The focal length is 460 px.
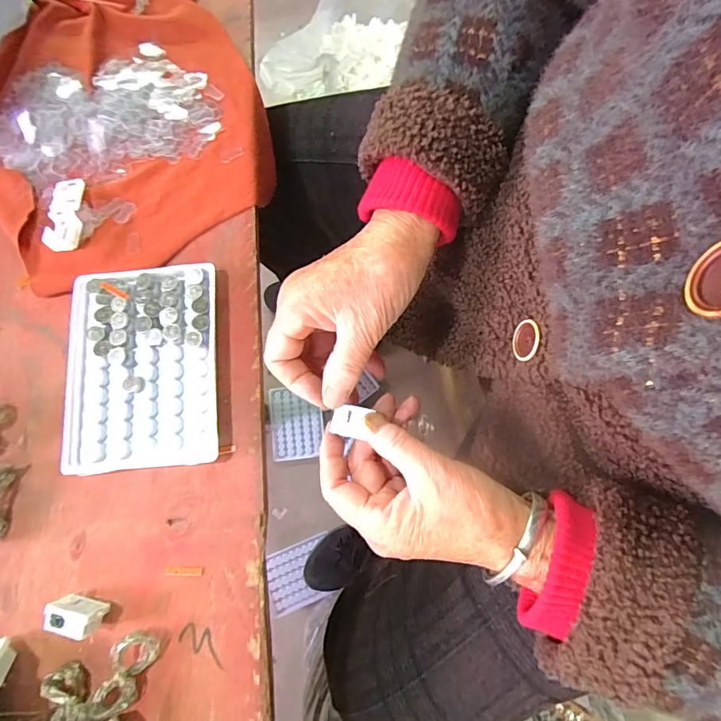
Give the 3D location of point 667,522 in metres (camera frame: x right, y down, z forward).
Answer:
(0.151, 0.080, 0.225)

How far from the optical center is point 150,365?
0.293 metres

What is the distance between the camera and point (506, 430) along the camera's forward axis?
30.4 cm

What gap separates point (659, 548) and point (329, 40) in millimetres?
809

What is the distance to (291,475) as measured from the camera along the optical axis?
81.6 cm

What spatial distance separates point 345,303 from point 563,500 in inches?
6.44

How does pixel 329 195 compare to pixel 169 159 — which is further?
pixel 329 195

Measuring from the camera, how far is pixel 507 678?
29.2cm

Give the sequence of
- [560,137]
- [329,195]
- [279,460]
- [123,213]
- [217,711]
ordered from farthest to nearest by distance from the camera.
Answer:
[279,460] → [329,195] → [123,213] → [217,711] → [560,137]

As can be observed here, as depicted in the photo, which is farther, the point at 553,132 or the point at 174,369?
the point at 174,369

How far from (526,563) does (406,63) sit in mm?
293

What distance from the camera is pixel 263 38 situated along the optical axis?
1.022 m

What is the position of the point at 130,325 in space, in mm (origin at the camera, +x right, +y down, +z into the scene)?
(-150, -22, 297)

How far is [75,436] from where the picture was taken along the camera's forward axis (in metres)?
0.284

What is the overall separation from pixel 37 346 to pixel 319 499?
57.1 centimetres

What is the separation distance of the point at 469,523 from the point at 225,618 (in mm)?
152

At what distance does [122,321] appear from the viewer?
0.297m

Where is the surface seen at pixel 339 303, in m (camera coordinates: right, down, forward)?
(-0.012, -0.032, 0.260)

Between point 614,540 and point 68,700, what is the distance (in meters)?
0.300

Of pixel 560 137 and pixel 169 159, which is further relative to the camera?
pixel 169 159

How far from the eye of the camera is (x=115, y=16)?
37.2 centimetres

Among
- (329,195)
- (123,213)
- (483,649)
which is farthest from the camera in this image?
(329,195)

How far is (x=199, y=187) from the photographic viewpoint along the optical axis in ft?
1.097
